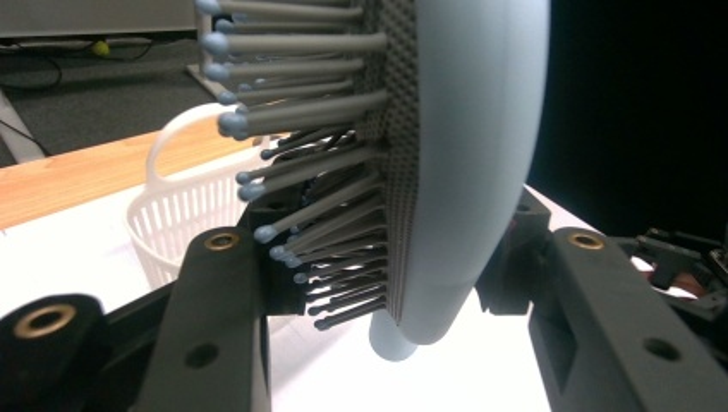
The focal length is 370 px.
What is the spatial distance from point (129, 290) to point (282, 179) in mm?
281

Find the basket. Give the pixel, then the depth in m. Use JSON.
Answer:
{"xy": [175, 213], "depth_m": 0.271}

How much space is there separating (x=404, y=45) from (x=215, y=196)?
10.63 inches

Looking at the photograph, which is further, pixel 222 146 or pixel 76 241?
pixel 222 146

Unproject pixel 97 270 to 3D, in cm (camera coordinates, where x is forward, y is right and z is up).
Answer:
(28.8, -20.8, -5.0)

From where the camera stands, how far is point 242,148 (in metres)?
0.45

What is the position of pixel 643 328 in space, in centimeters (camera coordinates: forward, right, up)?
(5.7, 4.3, -1.9)

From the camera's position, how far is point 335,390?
273 millimetres

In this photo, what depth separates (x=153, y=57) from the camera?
69.30 inches

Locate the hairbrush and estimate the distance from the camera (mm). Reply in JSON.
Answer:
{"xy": [455, 172], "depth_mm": 54}

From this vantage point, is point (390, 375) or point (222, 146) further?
point (222, 146)

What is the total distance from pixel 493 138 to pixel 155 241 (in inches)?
10.79

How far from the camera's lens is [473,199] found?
0.06 m

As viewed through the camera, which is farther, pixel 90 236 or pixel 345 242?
pixel 90 236

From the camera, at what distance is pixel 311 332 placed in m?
0.30

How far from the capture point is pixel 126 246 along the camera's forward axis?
309mm

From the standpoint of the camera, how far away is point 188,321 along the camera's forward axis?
5.8cm

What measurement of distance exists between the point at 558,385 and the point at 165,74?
1.97 metres

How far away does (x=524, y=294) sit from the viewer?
0.297 ft
